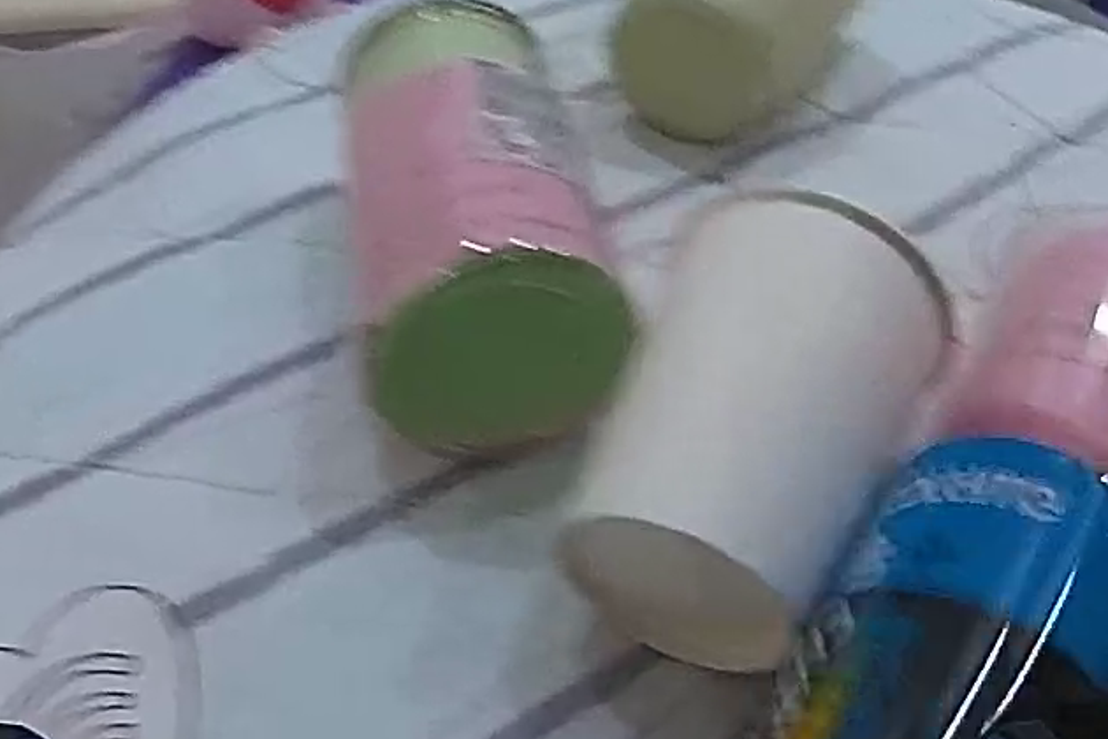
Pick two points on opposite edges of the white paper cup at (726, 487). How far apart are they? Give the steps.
Physical span ≈ 10.2 cm
Edges: (654, 649), (852, 208)
Span in the image = √((852 - 654)² + (649 - 208)²) = 483 px
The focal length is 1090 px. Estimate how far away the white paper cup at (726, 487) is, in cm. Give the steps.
Distance from the camera = focal length × physical span / span in the image = 1090 × 10.2 / 483 = 23.0 cm
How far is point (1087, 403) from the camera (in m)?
0.205
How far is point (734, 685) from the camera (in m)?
0.220
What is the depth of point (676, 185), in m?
0.342
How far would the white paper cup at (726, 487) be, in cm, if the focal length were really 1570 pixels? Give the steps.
Distance from the camera = focal length × physical span / span in the image = 1570 × 10.2 / 483 = 33.2 cm
